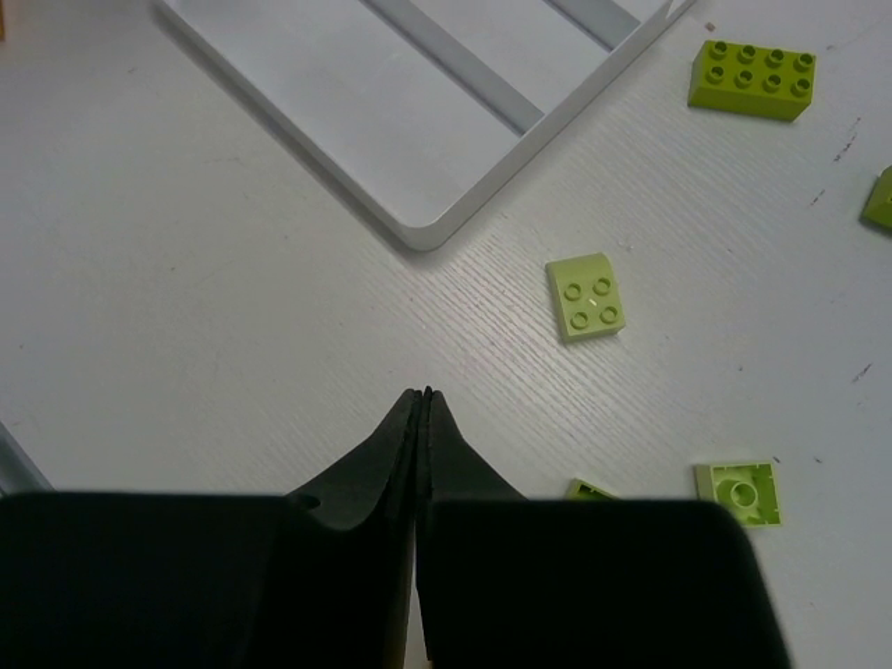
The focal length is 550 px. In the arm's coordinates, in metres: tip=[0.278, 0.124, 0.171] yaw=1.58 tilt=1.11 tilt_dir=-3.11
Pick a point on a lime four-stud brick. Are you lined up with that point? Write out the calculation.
Lime four-stud brick: at (586, 298)
Spot straight below the gripper: (447, 436)
Gap right in the picture ~ 0.076 m
Gap up in the picture ~ 0.072 m
Picture right, in the arm's axes = (cos(yaw), sin(yaw)) = (cos(1.58), sin(1.58)) = (-0.009, 1.000)
Picture up, in the arm's axes = (-sin(yaw), cos(yaw)) = (-1.000, -0.009)
Move = gap right * picture right + gap up * picture up = 0.076 * (-0.009, 1.000) + 0.072 * (-1.000, -0.009) = (-0.073, 0.075) m
Target = tip + move = (0.278, 0.124) + (-0.073, 0.075) = (0.205, 0.199) m
Distance to move = sqrt((-0.073)**2 + 0.075**2) = 0.105 m
Lined up (within 0.02 m)? 0.105 >= 0.02, so no
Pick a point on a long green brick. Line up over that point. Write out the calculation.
Long green brick: at (753, 77)
Spot straight below the gripper: (447, 436)
Gap right in the picture ~ 0.175 m
Gap up in the picture ~ 0.201 m
Picture right, in the arm's axes = (cos(yaw), sin(yaw)) = (cos(1.58), sin(1.58)) = (-0.009, 1.000)
Picture up, in the arm's axes = (-sin(yaw), cos(yaw)) = (-1.000, -0.009)
Move = gap right * picture right + gap up * picture up = 0.175 * (-0.009, 1.000) + 0.201 * (-1.000, -0.009) = (-0.203, 0.173) m
Target = tip + move = (0.278, 0.124) + (-0.203, 0.173) = (0.075, 0.297) m
Distance to move = sqrt((-0.203)**2 + 0.173**2) = 0.267 m
Lined up already (within 0.02 m)? 0.267 >= 0.02, so no
